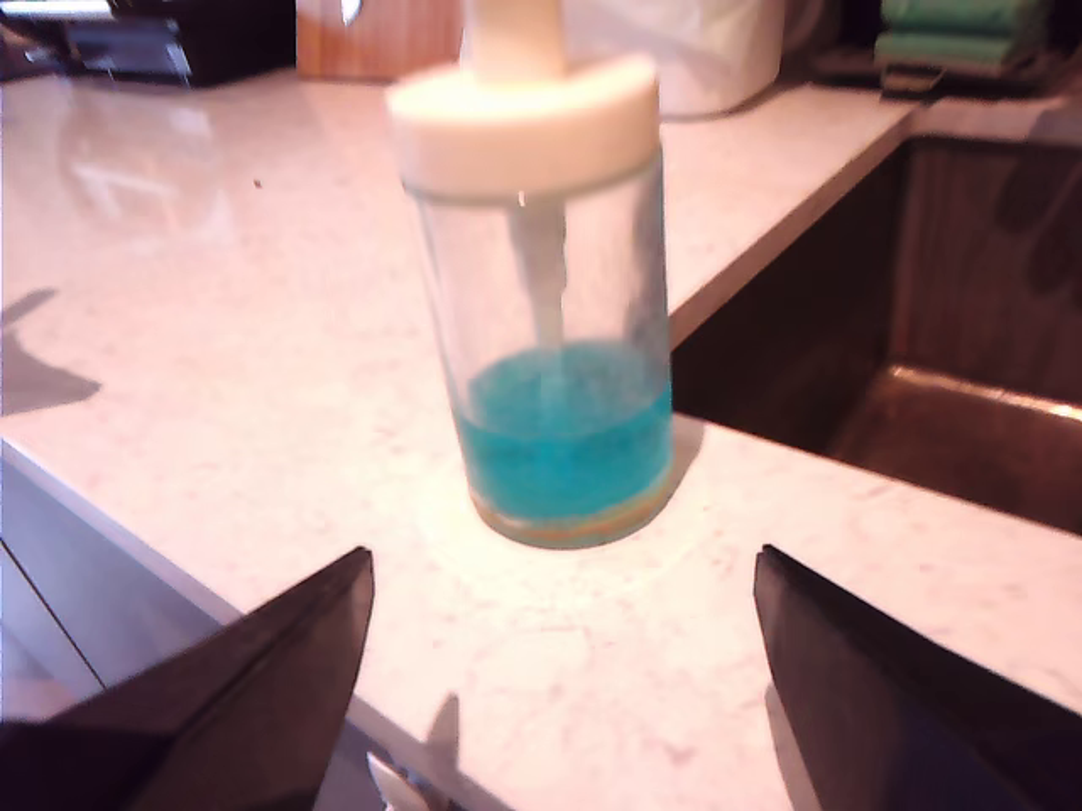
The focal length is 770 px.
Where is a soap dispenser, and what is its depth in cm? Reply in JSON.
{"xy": [528, 151], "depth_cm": 15.0}
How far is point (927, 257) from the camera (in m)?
0.566
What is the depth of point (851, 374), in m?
0.565
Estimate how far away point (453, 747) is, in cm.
16.3
